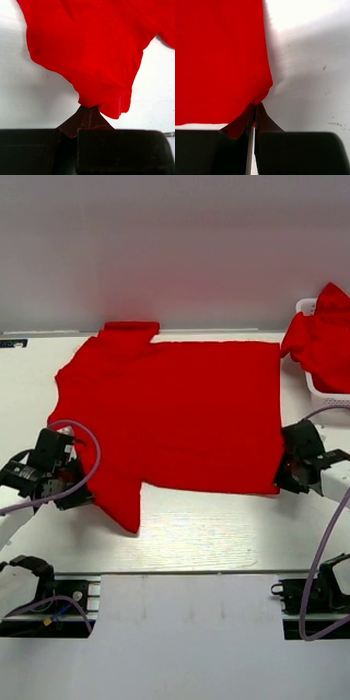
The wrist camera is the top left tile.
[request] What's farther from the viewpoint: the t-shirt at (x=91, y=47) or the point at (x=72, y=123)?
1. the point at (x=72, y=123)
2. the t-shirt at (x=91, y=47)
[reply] 2
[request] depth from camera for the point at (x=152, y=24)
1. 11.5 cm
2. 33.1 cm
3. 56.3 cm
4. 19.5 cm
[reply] 4
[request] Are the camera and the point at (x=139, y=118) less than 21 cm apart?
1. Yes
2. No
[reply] 2
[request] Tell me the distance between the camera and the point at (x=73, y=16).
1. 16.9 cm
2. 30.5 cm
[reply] 1
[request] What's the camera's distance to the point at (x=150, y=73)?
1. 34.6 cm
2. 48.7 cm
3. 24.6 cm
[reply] 3
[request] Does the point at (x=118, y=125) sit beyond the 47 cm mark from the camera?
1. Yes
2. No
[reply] 2
